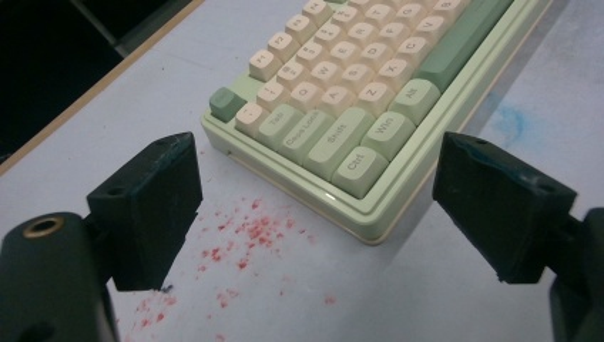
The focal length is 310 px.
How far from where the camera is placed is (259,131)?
0.565 ft

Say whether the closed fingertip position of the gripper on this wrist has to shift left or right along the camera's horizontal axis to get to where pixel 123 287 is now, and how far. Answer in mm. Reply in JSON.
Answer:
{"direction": "left", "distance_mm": 47}

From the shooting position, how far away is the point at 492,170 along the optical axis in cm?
7.9

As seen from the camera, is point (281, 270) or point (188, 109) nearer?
point (281, 270)

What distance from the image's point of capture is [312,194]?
0.149m

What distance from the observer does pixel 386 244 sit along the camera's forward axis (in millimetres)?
144

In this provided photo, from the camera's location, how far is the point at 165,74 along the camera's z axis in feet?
1.097

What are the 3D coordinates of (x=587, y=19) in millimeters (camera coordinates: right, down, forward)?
(159, -85, 172)

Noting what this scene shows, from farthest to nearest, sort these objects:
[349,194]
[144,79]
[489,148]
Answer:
[144,79] → [349,194] → [489,148]

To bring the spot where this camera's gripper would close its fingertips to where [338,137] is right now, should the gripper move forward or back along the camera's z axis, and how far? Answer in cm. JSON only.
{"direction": "forward", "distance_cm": 4.4}

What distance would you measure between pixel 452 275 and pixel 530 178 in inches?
2.71

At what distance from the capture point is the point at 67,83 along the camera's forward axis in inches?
56.07

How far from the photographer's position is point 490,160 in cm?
8.1

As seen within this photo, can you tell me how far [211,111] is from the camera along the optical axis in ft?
0.655

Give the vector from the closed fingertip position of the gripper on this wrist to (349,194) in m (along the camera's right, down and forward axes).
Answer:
(0.017, 0.015, 0.033)

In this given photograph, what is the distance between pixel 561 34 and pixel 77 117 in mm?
447

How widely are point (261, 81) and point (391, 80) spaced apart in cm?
8.7

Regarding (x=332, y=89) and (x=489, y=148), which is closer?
(x=489, y=148)

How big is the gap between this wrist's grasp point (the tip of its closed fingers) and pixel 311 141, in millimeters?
52

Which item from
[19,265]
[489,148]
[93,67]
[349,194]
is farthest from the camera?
[93,67]

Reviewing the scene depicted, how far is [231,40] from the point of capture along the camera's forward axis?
32.3cm

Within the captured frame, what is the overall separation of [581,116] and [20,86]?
1856mm

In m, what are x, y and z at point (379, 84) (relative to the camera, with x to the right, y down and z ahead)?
(0.040, -0.045, 0.161)

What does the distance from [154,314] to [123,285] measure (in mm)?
114

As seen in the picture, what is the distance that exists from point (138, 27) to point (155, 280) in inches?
68.21

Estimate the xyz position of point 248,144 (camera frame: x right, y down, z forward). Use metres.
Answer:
(-0.031, -0.015, 0.178)

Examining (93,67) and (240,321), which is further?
(93,67)
